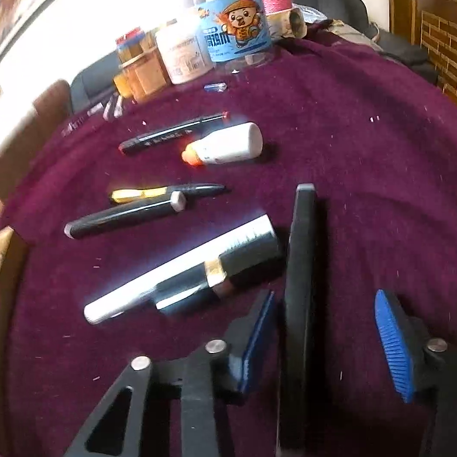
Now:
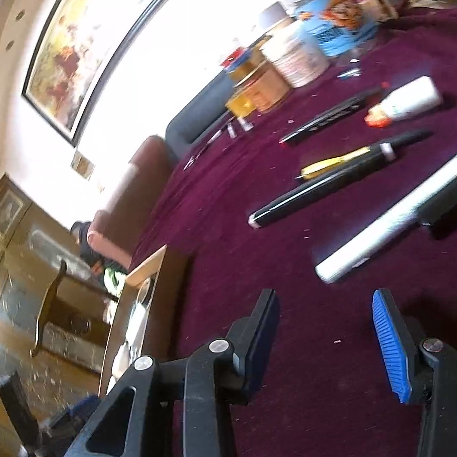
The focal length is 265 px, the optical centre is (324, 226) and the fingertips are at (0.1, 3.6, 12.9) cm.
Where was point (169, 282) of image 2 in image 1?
[11, 265]
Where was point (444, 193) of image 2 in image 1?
[185, 278]
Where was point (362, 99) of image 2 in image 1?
[199, 125]
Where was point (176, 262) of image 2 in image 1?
[18, 246]
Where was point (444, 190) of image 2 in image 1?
[185, 275]
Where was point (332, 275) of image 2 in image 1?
[96, 319]
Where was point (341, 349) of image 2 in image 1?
[99, 385]
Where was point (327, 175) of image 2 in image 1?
[122, 209]
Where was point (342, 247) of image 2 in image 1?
[105, 296]
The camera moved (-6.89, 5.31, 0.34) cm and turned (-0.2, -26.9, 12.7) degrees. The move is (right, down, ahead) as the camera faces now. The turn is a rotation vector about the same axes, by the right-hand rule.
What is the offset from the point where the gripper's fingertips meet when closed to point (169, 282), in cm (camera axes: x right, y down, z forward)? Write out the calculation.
Same point in image 1: (11, 265)
Lens distortion: too large to triangulate
Depth by eye ≈ 28.5 cm
Right of the camera ≈ -19.5 cm
Down from the camera ≈ 7.0 cm
Offset = (right, down, depth) − fingertips = (-19.5, 7.0, 28.5) − (0.1, 3.6, 12.9) = (-19.6, 3.4, 15.6) cm
Is that point where the fingertips would close? no
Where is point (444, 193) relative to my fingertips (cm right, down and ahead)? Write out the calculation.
Same point in image 1: (185, 278)
Lens distortion: too large to triangulate
Depth by eye ≈ 13.6 cm
Right of the camera ≈ 6.7 cm
Down from the camera ≈ -1.8 cm
Offset = (right, down, depth) − fingertips = (6.7, -1.8, 13.6) − (0.1, 3.6, 12.9) = (6.6, -5.4, 0.7) cm
Is that point where the fingertips would close? no
